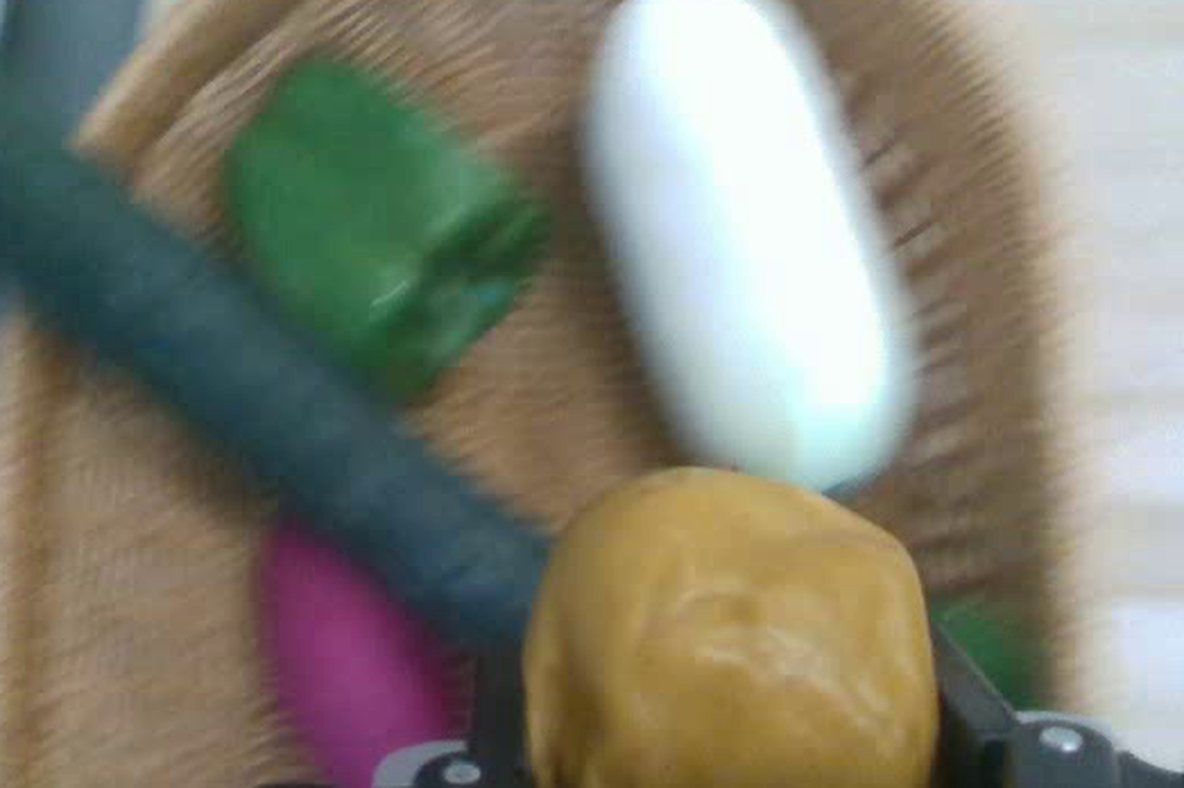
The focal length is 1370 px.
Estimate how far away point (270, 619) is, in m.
0.34
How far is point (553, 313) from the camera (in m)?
0.38
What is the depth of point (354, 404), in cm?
33.5
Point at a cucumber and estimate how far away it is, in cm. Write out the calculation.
Location: (109, 277)
Endpoints: (136, 375), (225, 263)
Size in pixels = √((225 − 136)² + (375 − 263)²) = 143 px
Real size ≈ 3.6 cm
Depth = focal length × real size ÷ size in pixels = 1370 × 3.6 ÷ 143 = 34.5 cm
